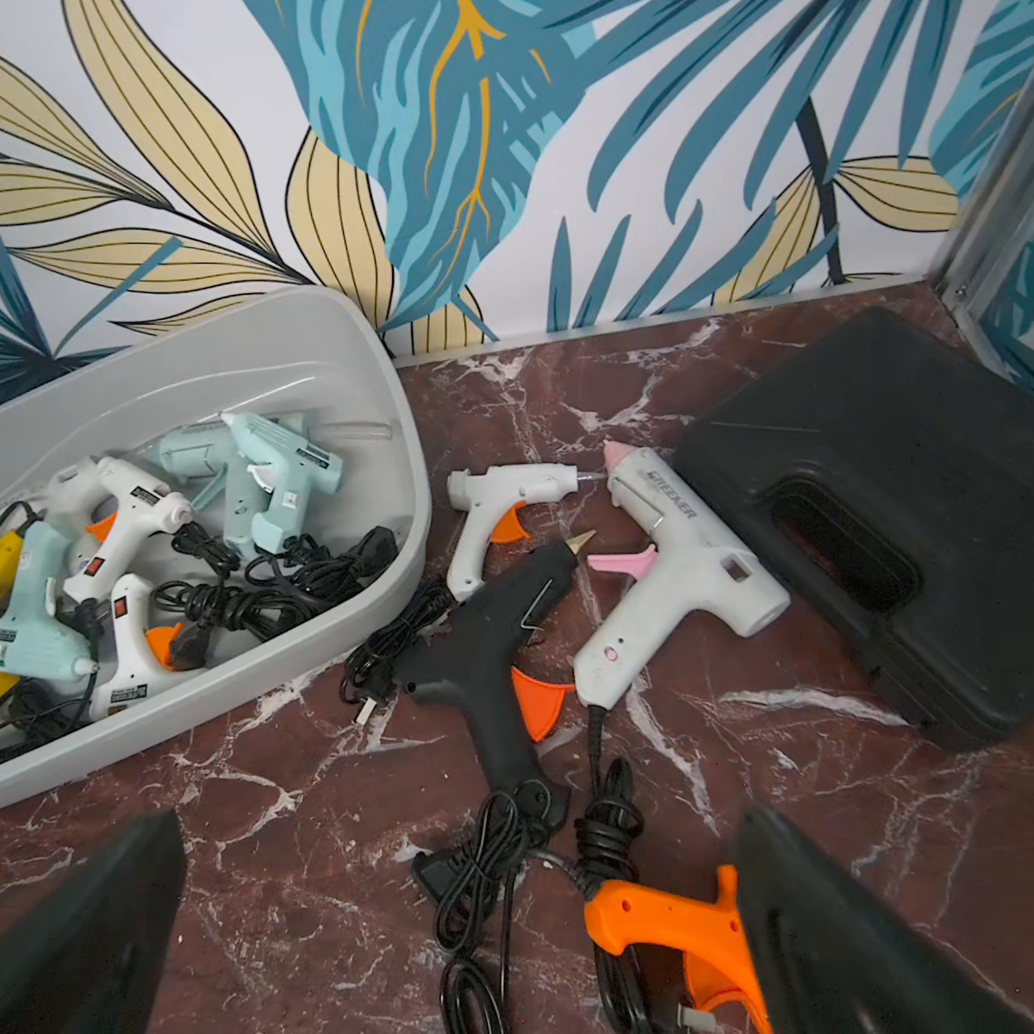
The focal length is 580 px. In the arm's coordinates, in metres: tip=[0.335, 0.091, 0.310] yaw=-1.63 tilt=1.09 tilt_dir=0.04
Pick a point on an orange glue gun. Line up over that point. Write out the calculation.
Orange glue gun: pixel (671, 932)
Spot straight below the gripper: (553, 924)
Error right in the image: about 0.060 m
Error up in the image: about -0.004 m
Image right, in the arm's axes = (cos(yaw), sin(yaw)) = (cos(-1.63), sin(-1.63)) = (-0.059, -0.998)
Image up, in the arm's axes = (-sin(yaw), cos(yaw)) = (0.998, -0.059)
Move = error right * image right + error up * image up = 0.060 * (-0.059, -0.998) + (-0.004) * (0.998, -0.059) = (-0.008, -0.060) m
Target = tip + move = (0.335, 0.091) + (-0.008, -0.060) = (0.327, 0.031) m
Distance to move = sqrt((-0.008)^2 + (-0.060)^2) = 0.061 m
Lined up already (within 0.02 m)? 0.061 >= 0.02, so no
